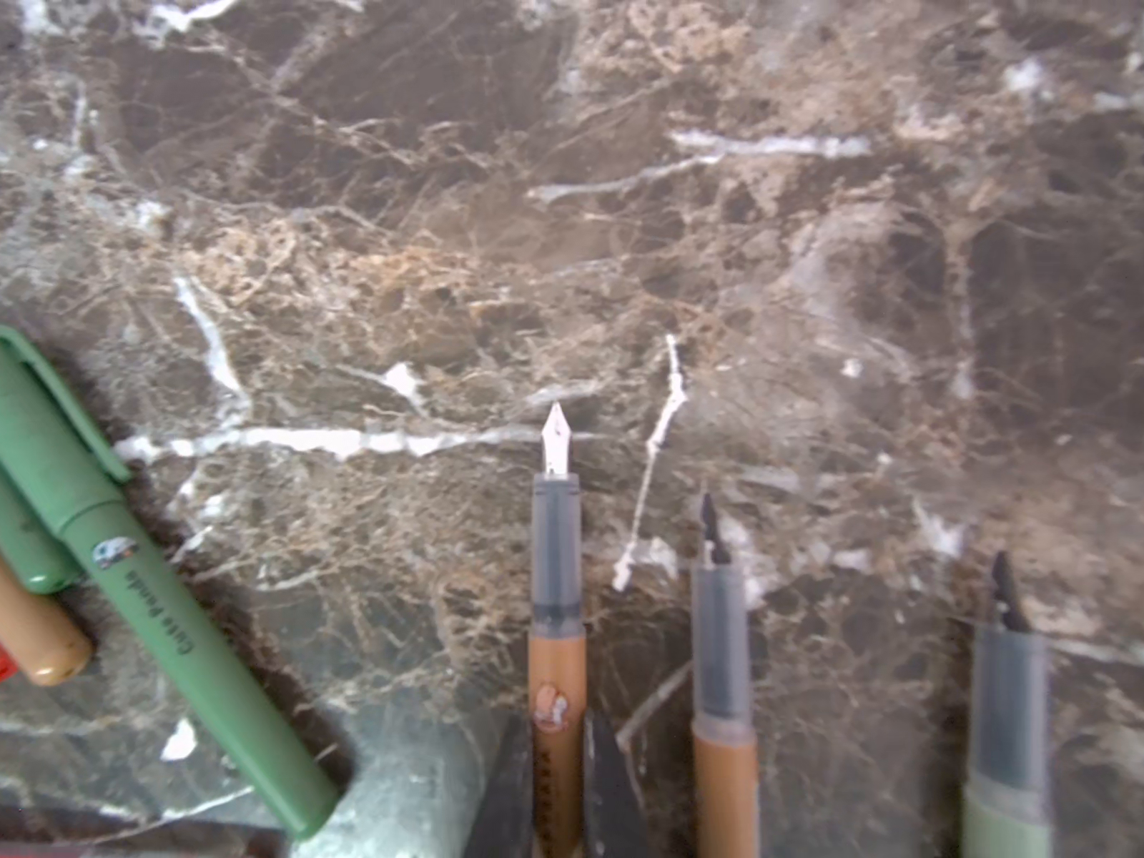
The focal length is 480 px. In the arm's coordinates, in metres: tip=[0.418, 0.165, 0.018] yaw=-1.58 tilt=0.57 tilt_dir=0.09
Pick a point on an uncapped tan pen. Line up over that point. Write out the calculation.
Uncapped tan pen: pixel (556, 593)
Spot straight below the gripper: (575, 708)
Gap right in the image ≈ -0.004 m
Gap up in the image ≈ 0.021 m
Image right, in the arm's axes = (cos(yaw), sin(yaw)) = (cos(-1.58), sin(-1.58)) = (-0.009, -1.000)
Image up, in the arm's axes = (-sin(yaw), cos(yaw)) = (1.000, -0.009)
Move = gap right × image right + gap up × image up = -0.004 × (-0.009, -1.000) + 0.021 × (1.000, -0.009) = (0.021, 0.004) m
Goal = tip + move = (0.418, 0.165) + (0.021, 0.004) = (0.439, 0.169) m
Length of the move = √(0.021² + 0.004²) = 0.021 m
Lined up to begin with (within 0.02 m)? 0.021 ≥ 0.02, so no
